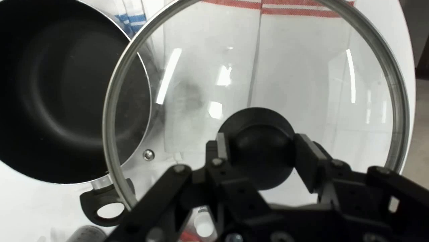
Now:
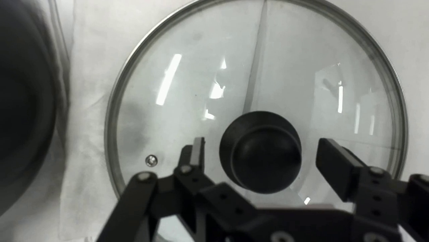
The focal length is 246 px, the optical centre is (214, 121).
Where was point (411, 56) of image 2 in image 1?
[334, 57]
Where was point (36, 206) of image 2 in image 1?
[147, 143]
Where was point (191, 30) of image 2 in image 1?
[223, 49]
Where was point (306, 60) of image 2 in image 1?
[281, 61]
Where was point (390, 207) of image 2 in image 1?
on the gripper
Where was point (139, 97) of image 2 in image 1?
[198, 84]
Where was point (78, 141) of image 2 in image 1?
[168, 108]
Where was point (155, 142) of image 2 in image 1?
[207, 106]
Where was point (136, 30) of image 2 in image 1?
[195, 51]
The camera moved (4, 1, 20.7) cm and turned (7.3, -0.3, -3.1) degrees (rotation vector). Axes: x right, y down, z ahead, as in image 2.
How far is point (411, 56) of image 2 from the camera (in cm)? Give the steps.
Match in image 1: (334, 57)
Lens distortion: small
With the camera's turn undone = (334, 57) rotated by (-7.3, 0.3, 3.1) degrees = (335, 96)
Parallax in x = 335 − 411 = -76 px
Pixels from centre = 335 − 214 = 121 px
Depth = (focal length × move right − pixels from centre × move ahead) ÷ parallax = (246 × 4 − 121 × 20.7) ÷ (-76) = (984 − 2504.7) ÷ (-76) = -1520.7 ÷ (-76) = 20.0 cm
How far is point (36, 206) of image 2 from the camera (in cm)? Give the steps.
Match in image 1: (147, 143)
Lens distortion: small
With the camera's turn undone = (147, 143) rotated by (-7.3, 0.3, 3.1) degrees = (145, 171)
Parallax in x = 145 − 36 = 109 px
Pixels from centre = 145 − 214 = -69 px
Depth = (focal length × move right − pixels from centre × move ahead) ÷ parallax = (246 × 4 − (-69) × 20.7) ÷ 109 = (984 − (-1428.3)) ÷ 109 = 2412.3 ÷ 109 = 22.1 cm
